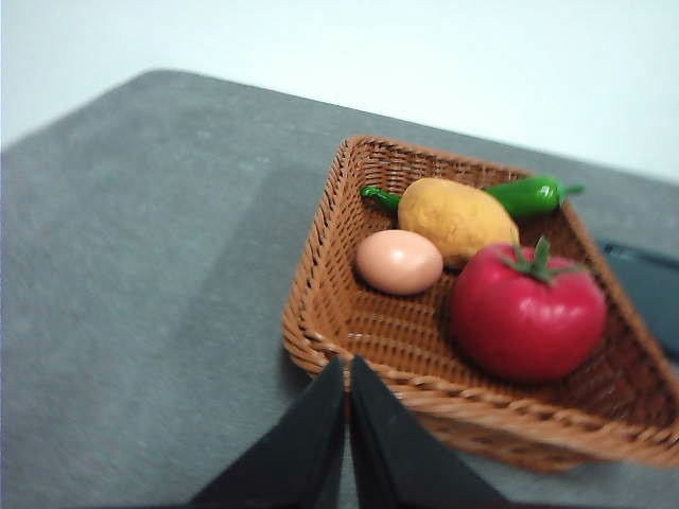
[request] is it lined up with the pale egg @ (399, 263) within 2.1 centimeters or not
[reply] Nope.
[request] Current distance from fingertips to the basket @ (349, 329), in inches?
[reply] About 6.7 inches.
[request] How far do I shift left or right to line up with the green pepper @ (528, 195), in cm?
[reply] 14.3 centimeters to the right.
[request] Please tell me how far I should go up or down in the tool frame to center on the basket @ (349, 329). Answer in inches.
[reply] 2.9 inches down.
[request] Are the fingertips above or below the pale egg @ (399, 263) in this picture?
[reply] Below.
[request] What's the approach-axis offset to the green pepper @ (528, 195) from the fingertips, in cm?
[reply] About 27.1 centimeters.
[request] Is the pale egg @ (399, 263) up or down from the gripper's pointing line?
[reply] Down.
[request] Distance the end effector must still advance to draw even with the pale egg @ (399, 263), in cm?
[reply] About 18.1 centimeters.
